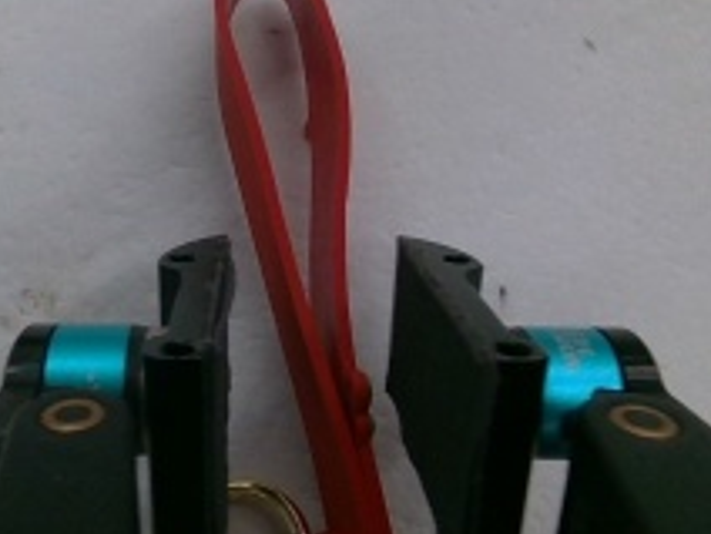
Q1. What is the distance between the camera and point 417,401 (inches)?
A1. 3.5 in

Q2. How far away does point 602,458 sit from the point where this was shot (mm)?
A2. 69 mm

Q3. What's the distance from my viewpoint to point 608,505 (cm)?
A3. 6.6 cm

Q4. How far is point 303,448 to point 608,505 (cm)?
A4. 5.6 cm

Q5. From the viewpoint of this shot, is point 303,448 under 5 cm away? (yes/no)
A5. no

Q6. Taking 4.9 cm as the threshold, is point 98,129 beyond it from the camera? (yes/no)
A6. yes

